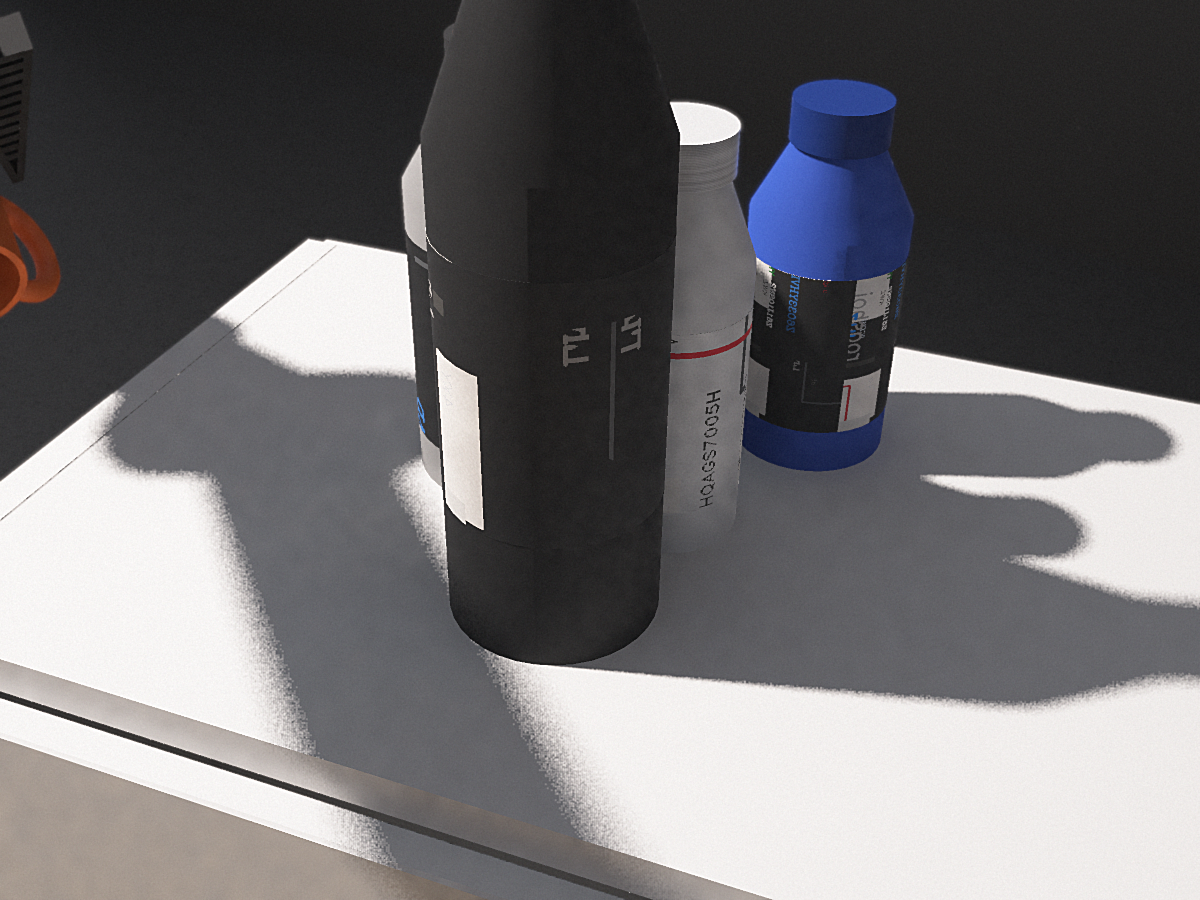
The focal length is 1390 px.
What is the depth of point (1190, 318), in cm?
284.7
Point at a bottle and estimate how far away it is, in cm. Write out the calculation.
Position in the image: (826, 281)
Opposite edges: (824, 470), (834, 80)
Size in pixels = sqrt((834 - 824)**2 + (470 - 80)**2) = 390 px
Actual size ~ 12.2 cm
Depth = focal length * actual size / size in pixels = 1390 * 12.2 / 390 = 43.5 cm
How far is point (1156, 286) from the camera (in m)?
2.962
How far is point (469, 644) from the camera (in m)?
0.381
